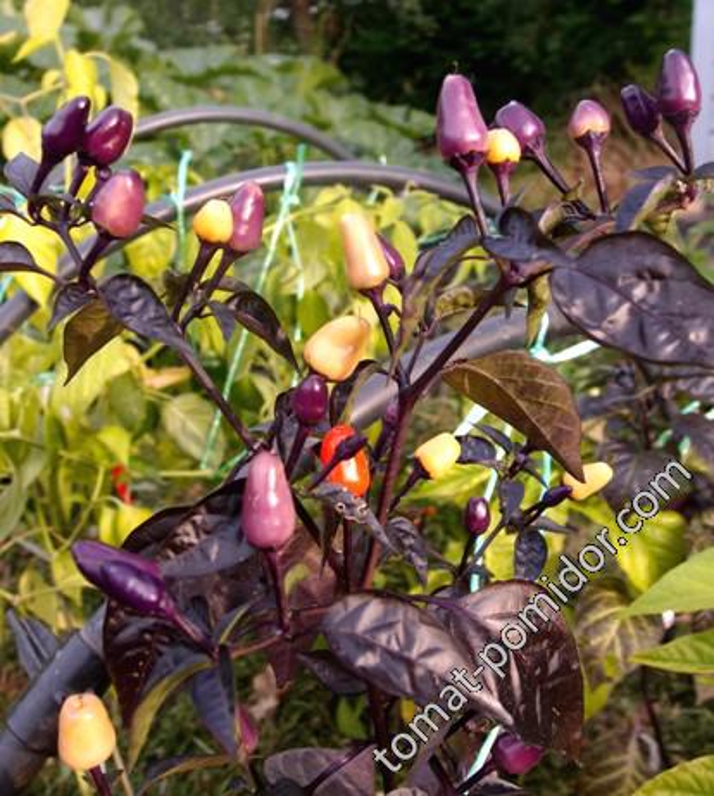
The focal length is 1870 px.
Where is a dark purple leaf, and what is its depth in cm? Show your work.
Location: (212, 587)
Edges: (119, 703), (242, 480)
Apparent span = sqrt((242 - 119)^2 + (703 - 480)^2) = 255 px
True span: about 6.5 cm
Distance = focal length * true span / apparent span = 1870 * 6.5 / 255 = 47.7 cm
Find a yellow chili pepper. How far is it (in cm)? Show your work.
Location: (85, 732)
Edges: (83, 694), (87, 770)
Apparent span = sqrt((87 - 83)^2 + (770 - 694)^2) = 76 px
True span: about 1.9 cm
Distance = focal length * true span / apparent span = 1870 * 1.9 / 76 = 46.8 cm
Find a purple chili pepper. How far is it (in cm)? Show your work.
Location: (119, 204)
Edges: (111, 235), (130, 171)
Apparent span = sqrt((130 - 111)^2 + (235 - 171)^2) = 67 px
True span: about 1.7 cm
Distance = focal length * true span / apparent span = 1870 * 1.7 / 67 = 47.4 cm
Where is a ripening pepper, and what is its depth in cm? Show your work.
Location: (125, 579)
Edges: (73, 544), (175, 610)
Apparent span = sqrt((175 - 73)^2 + (610 - 544)^2) = 121 px
True span: about 2.9 cm
Distance = focal length * true span / apparent span = 1870 * 2.9 / 121 = 44.8 cm
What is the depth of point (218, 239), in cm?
50.2
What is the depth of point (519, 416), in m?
0.503
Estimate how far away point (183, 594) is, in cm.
48.5
